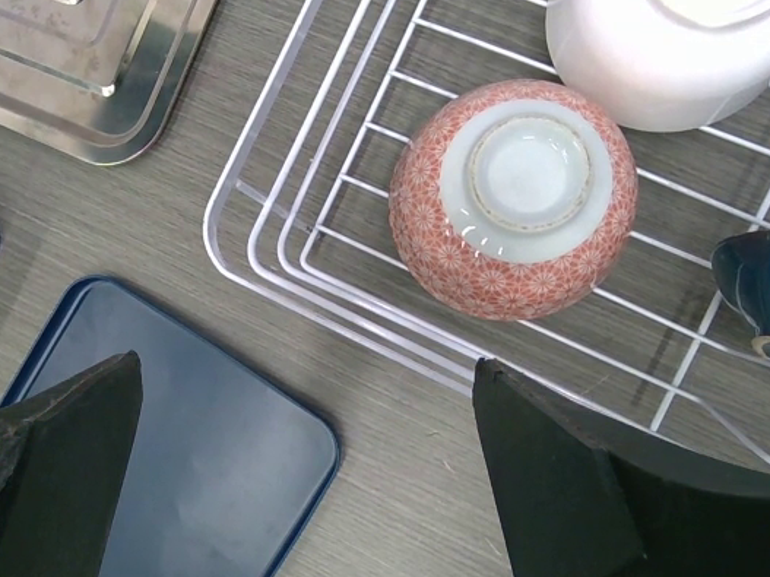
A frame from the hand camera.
Turn this picture through a half turn: is the red patterned bowl located at (515, 184) then on the right or left of it?
left
Swiping the blue lid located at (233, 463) toward the gripper: left or right, from the camera's view?
right
